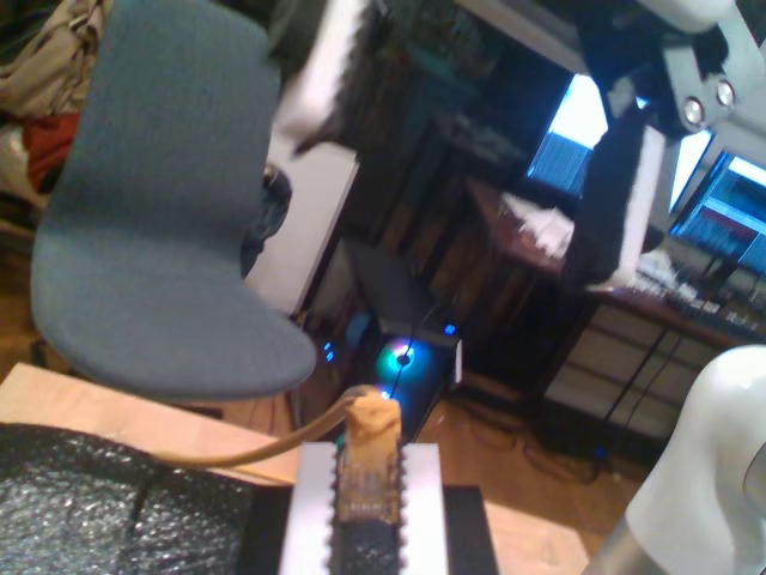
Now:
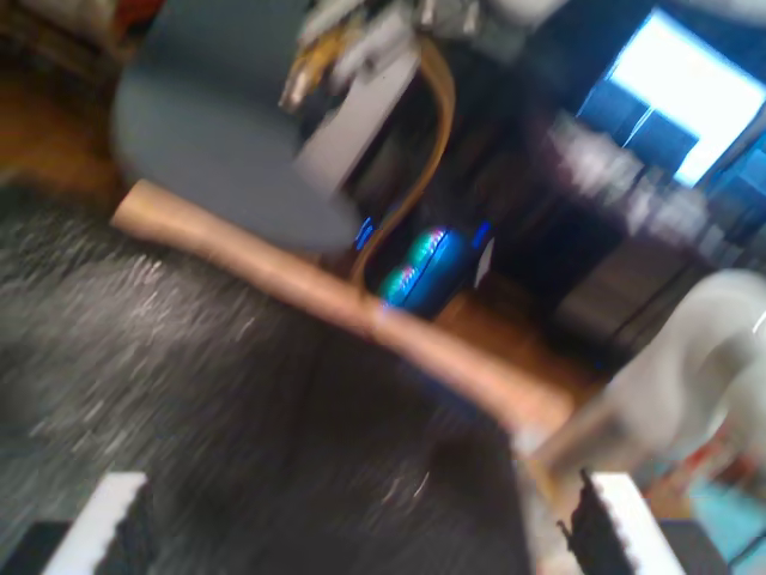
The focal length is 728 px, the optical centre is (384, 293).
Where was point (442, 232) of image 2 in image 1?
[405, 345]
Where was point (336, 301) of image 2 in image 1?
[280, 461]
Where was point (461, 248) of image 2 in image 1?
[429, 356]
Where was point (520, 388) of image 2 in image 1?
[521, 523]
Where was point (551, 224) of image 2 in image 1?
[518, 314]
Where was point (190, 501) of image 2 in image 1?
out of view
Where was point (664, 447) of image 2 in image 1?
out of view
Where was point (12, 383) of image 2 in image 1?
out of view
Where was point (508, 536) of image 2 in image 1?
out of view
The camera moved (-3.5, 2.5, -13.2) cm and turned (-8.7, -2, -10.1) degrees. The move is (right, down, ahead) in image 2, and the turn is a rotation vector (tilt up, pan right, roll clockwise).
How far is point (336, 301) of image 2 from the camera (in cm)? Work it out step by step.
Match in image 1: (280, 461)
Lens distortion: small
Without the rotation = (280, 461) rotated by (8.7, 2, 10.1) degrees = (290, 330)
Parallax in x = 290 - 336 = -46 px
Pixels from centre = 290 - 384 = -94 px
Depth = (focal length * move right - pixels from centre * move ahead) / parallax = (728 * (-3.5) - (-94) * (-13.2)) / (-46) = (-2548 - 1240.8) / (-46) = -3788.8 / (-46) = 82.4 cm
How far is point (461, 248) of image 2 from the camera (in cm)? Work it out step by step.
Match in image 1: (429, 356)
Lens distortion: small
Without the rotation = (429, 356) rotated by (8.7, 2, 10.1) degrees = (452, 255)
Parallax in x = 452 - 461 = -9 px, too small to triangulate
Depth: about 185.9 cm
